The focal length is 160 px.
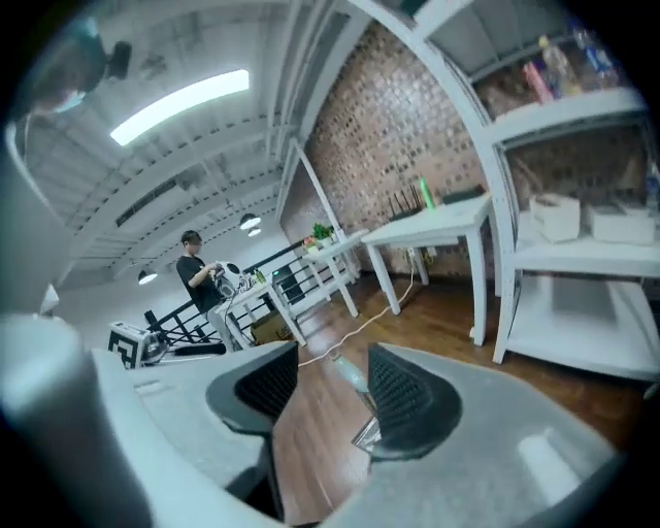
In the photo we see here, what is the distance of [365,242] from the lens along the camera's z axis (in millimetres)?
1141

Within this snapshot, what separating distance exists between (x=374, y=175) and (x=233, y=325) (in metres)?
1.968

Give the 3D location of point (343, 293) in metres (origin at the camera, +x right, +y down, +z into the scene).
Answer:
(0.099, 0.278, 1.515)

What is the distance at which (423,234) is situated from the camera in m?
0.714

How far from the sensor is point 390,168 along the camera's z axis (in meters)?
1.233

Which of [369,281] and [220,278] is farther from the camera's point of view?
[369,281]

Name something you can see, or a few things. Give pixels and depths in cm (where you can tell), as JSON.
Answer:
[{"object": "person", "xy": [201, 285], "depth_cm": 124.7}, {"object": "dustpan", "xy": [366, 433]}]

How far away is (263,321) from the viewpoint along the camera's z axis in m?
1.786

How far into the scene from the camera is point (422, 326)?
1035 millimetres

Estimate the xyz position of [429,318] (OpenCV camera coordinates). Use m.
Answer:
(0.736, 0.409, 1.065)

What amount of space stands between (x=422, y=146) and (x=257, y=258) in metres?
5.104

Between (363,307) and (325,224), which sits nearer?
(363,307)

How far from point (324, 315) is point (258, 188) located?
10.302ft

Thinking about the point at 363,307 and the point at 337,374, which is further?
the point at 363,307

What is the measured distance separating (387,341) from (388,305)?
1.505ft

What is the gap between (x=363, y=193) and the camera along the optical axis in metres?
1.680

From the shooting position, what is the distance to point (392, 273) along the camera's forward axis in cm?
193.1

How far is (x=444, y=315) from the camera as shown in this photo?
1010mm
